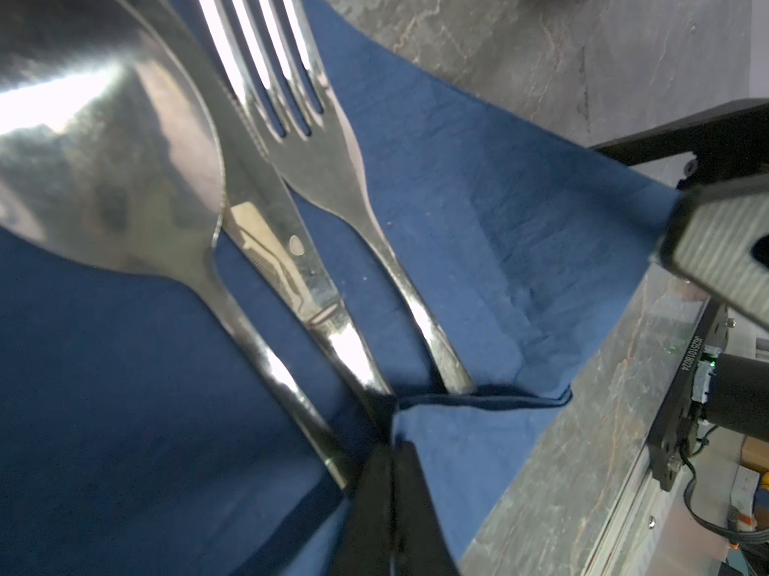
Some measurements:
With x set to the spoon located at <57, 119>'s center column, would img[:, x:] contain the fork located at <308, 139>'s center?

yes

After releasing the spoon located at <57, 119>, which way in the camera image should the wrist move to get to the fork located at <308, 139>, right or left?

right

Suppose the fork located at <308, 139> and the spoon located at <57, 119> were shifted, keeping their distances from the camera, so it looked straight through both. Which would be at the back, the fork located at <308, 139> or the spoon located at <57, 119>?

the fork

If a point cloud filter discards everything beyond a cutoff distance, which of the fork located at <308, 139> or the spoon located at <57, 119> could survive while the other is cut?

the spoon

